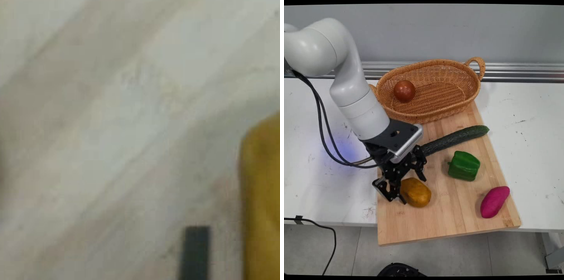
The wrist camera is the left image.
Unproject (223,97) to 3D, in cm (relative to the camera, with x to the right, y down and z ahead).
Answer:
(2.7, -1.4, 24.5)

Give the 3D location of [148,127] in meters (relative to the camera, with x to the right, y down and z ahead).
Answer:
(0.003, -0.004, 0.248)

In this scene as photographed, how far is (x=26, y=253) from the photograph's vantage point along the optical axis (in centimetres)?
24.9

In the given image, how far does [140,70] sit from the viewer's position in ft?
0.82

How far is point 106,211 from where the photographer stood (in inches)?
9.69

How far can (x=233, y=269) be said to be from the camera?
0.774 ft

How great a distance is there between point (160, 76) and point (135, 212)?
45 millimetres

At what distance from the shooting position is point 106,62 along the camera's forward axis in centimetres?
25.4

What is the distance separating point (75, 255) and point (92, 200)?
1.8cm

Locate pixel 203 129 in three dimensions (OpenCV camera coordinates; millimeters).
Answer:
(20, -3, 245)

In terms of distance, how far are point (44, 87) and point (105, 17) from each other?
31 millimetres

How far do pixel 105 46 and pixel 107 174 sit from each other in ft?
0.14

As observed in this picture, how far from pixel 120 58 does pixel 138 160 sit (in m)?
0.04

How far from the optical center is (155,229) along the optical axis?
0.24 metres

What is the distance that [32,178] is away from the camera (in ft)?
0.83

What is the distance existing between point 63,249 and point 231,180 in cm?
5.7

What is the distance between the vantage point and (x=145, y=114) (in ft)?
0.82

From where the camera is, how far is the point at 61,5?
0.852 feet
